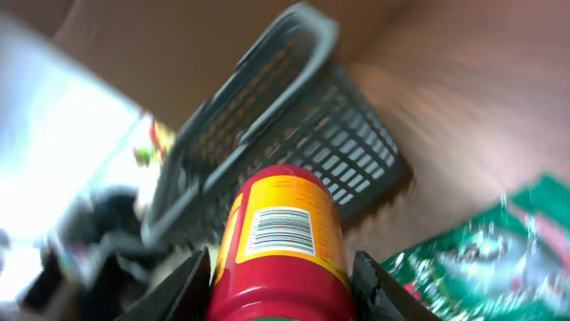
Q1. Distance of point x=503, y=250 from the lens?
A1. roughly 30.7 centimeters

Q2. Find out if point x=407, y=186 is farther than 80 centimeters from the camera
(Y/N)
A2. N

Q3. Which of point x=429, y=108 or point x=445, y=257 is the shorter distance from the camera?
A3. point x=445, y=257

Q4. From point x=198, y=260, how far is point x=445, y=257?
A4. roughly 34.5 centimeters

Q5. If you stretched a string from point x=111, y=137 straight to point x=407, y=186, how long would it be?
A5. roughly 252.9 centimeters

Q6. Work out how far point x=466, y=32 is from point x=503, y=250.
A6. roughly 45.4 centimeters

